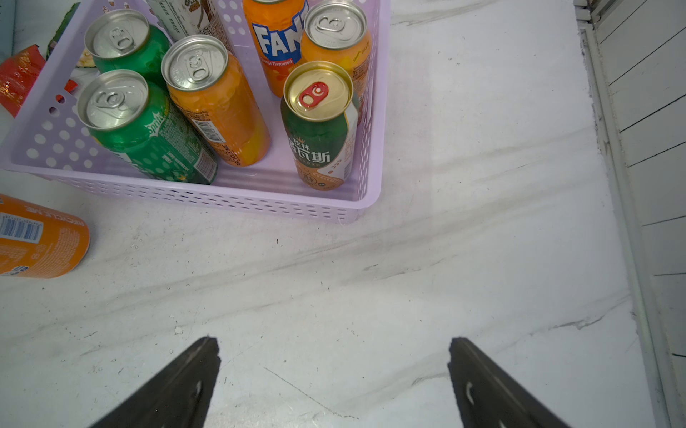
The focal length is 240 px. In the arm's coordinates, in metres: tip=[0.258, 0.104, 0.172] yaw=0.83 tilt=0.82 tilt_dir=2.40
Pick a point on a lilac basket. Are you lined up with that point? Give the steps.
Lilac basket: at (51, 159)
Where the gripper would land if lowered straight down: (335, 325)
Gap right in the picture ≈ -0.290 m
Gap up in the picture ≈ 0.144 m
Picture right, in the arm's axes = (cos(yaw), sin(yaw)) = (cos(0.83), sin(0.83)) = (0.675, 0.738)
Picture up, in the arm's axes = (-sin(yaw), cos(yaw)) = (-0.738, 0.675)
Move = gap right · picture right + gap up · picture up = -0.290 · (0.675, 0.738) + 0.144 · (-0.738, 0.675) = (-0.302, -0.117) m
New position = tip + move = (0.258, 0.104) + (-0.302, -0.117) = (-0.044, -0.013) m
Distance to move = √((-0.302)² + (-0.117)²) = 0.324 m
Lined up (within 0.02 m)? 0.324 ≥ 0.02, so no
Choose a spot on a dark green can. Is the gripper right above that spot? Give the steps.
Dark green can: at (134, 121)
Where the gripper would land if lowered straight down: (335, 325)
Gap right in the picture ≈ -0.155 m
Gap up in the picture ≈ 0.139 m
Picture right, in the arm's axes = (cos(yaw), sin(yaw)) = (cos(0.83), sin(0.83)) = (0.675, 0.738)
Picture up, in the arm's axes = (-sin(yaw), cos(yaw)) = (-0.738, 0.675)
Move = gap right · picture right + gap up · picture up = -0.155 · (0.675, 0.738) + 0.139 · (-0.738, 0.675) = (-0.207, -0.021) m
New position = tip + move = (0.258, 0.104) + (-0.207, -0.021) = (0.051, 0.083) m
Distance to move = √((-0.207)² + (-0.021)²) = 0.208 m
Lined up (within 0.02 m)? 0.208 ≥ 0.02, so no
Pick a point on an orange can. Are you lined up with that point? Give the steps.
Orange can: at (210, 92)
Where the gripper would land if lowered straight down: (335, 325)
Gap right in the picture ≈ -0.102 m
Gap up in the picture ≈ 0.166 m
Picture right, in the arm's axes = (cos(yaw), sin(yaw)) = (cos(0.83), sin(0.83)) = (0.675, 0.738)
Picture up, in the arm's axes = (-sin(yaw), cos(yaw)) = (-0.738, 0.675)
Move = gap right · picture right + gap up · picture up = -0.102 · (0.675, 0.738) + 0.166 · (-0.738, 0.675) = (-0.191, 0.037) m
New position = tip + move = (0.258, 0.104) + (-0.191, 0.037) = (0.067, 0.141) m
Distance to move = √((-0.191)² + 0.037²) = 0.195 m
Lined up (within 0.02 m)? 0.195 ≥ 0.02, so no
